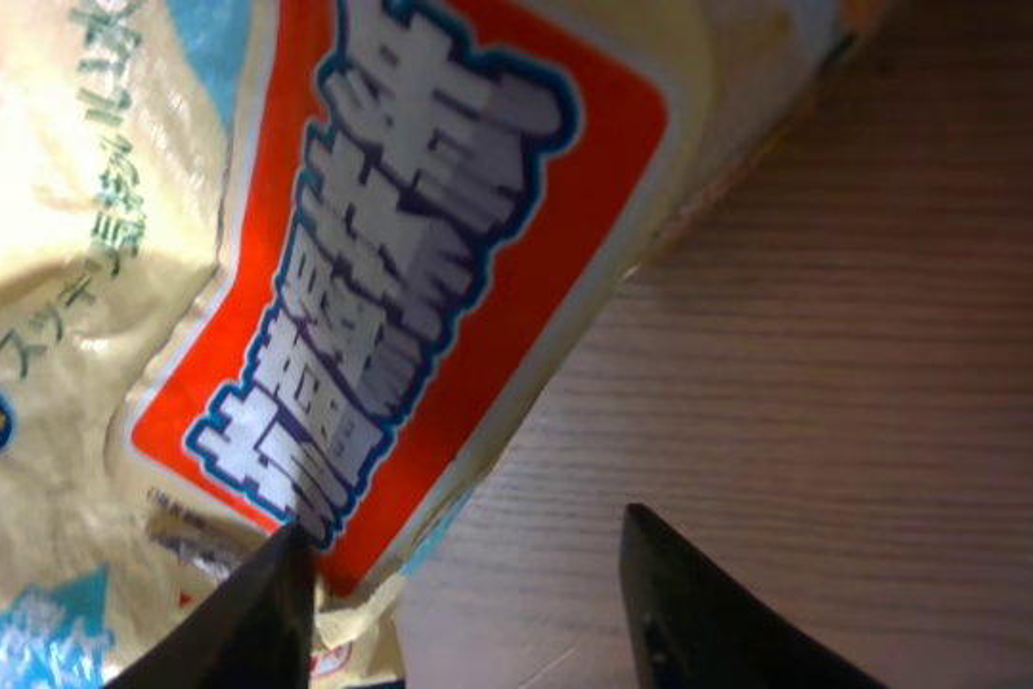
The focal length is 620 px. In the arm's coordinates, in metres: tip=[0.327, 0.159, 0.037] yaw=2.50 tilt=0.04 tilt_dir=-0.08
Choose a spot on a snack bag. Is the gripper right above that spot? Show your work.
Snack bag: pixel (259, 232)
Spot straight below the gripper: (460, 405)
Error right in the picture ≈ -0.029 m
Error up in the picture ≈ 0.047 m
Picture right, in the arm's axes = (cos(yaw), sin(yaw)) = (cos(2.50), sin(2.50)) = (-0.801, 0.598)
Picture up, in the arm's axes = (-sin(yaw), cos(yaw)) = (-0.598, -0.801)
Move = error right × picture right + error up × picture up = -0.029 × (-0.801, 0.598) + 0.047 × (-0.598, -0.801) = (-0.005, -0.055) m
Goal = tip + move = (0.327, 0.159) + (-0.005, -0.055) = (0.322, 0.104) m
Distance to move = √((-0.005)² + (-0.055)²) = 0.055 m
Lined up (within 0.02 m)? 0.055 ≥ 0.02, so no
